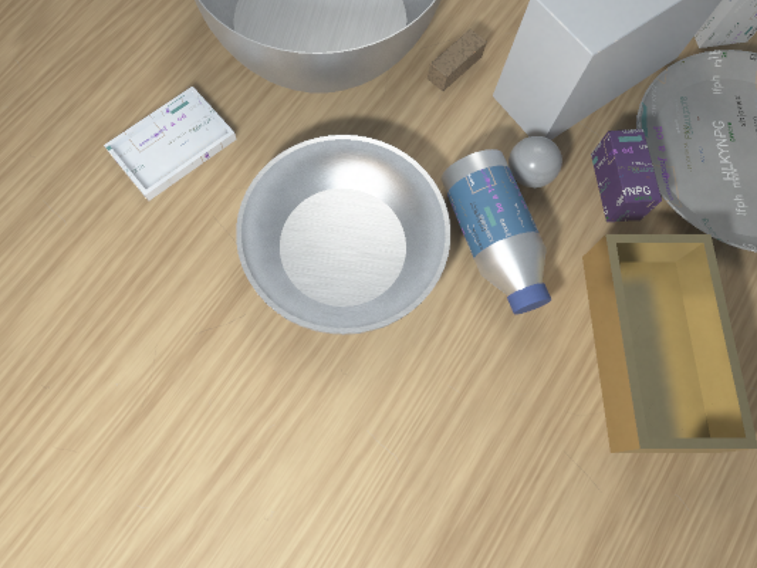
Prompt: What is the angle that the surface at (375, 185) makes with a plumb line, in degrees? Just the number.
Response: 53

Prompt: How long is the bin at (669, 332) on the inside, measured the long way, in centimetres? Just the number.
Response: 14.0

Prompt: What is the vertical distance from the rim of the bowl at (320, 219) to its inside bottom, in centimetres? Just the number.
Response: 3.6

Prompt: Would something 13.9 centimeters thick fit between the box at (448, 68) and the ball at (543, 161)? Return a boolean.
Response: false

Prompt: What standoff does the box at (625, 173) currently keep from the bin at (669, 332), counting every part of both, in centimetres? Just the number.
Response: 3.1

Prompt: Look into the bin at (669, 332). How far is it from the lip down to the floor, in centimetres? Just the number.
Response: 4.3

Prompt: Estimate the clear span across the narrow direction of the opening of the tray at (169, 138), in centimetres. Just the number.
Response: 5.5

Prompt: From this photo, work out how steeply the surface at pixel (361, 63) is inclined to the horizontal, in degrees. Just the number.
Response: 83

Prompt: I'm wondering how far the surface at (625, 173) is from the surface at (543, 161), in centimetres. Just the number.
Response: 6.5

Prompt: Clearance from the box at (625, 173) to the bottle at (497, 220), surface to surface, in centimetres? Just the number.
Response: 7.2

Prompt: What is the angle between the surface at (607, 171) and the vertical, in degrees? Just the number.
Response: 0

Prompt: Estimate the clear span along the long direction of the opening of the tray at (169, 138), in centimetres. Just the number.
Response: 8.6

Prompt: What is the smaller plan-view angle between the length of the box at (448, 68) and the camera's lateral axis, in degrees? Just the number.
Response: 46

